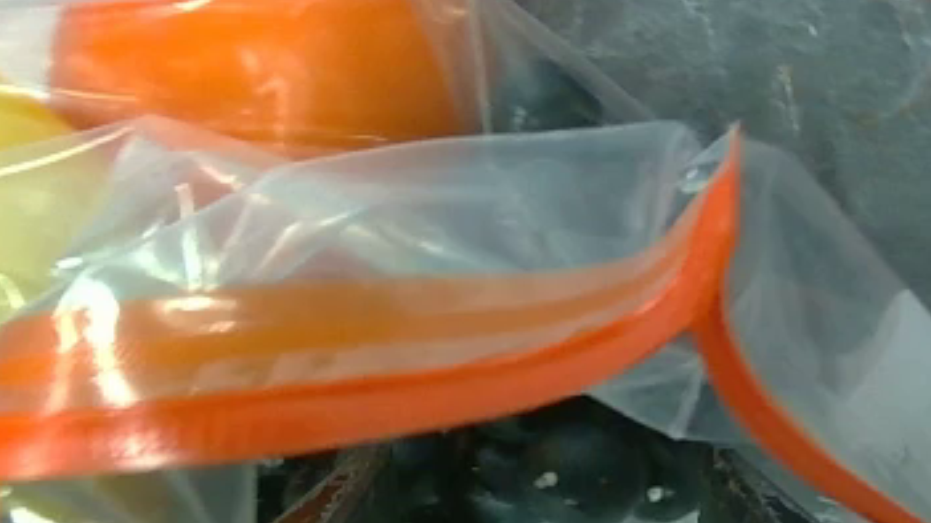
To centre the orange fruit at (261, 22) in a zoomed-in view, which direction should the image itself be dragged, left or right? right
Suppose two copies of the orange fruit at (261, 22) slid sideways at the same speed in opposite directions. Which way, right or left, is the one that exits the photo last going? right
